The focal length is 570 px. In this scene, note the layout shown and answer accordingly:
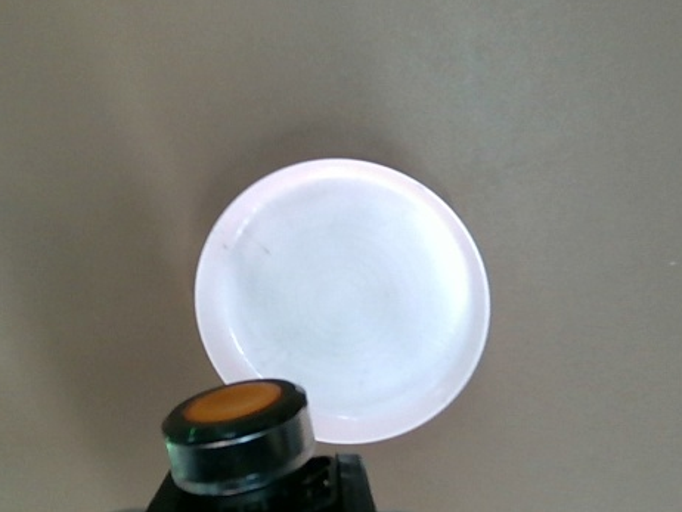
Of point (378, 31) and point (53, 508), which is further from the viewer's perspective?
point (53, 508)

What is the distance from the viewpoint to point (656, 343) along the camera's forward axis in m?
0.357

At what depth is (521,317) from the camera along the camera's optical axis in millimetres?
363

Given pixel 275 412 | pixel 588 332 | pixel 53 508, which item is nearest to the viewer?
pixel 275 412

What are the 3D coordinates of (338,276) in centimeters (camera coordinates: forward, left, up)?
(36.8, 0.2, -1.3)

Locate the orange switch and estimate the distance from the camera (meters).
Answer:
(236, 436), 0.123 meters

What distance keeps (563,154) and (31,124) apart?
1.120 ft

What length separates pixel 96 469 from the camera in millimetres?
421

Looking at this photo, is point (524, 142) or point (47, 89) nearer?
point (524, 142)

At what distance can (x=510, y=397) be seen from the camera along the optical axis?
37.4 cm

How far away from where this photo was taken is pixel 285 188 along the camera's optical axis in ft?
1.171

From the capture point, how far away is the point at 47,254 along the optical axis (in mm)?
393

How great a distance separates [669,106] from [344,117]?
0.602 ft

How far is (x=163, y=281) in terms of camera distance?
1.270 feet

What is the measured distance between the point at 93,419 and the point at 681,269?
0.409m

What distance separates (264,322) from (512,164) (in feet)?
0.606

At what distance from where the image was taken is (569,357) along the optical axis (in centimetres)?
36.4

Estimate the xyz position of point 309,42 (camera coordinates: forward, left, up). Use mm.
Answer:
(348, 19, 128)
